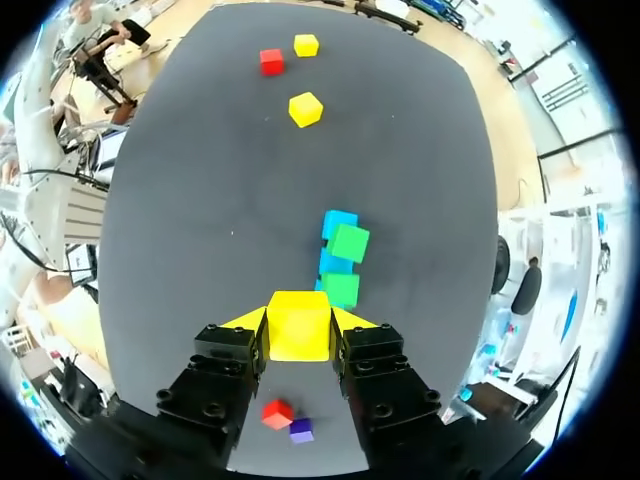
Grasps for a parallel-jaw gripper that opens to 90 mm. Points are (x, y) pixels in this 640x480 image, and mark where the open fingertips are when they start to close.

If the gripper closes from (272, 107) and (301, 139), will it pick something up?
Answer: No

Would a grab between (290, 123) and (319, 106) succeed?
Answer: Yes

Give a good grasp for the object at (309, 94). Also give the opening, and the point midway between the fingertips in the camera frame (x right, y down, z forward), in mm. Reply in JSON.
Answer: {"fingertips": [[282, 123], [322, 103]], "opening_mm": 64, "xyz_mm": [-3, -155, 242]}

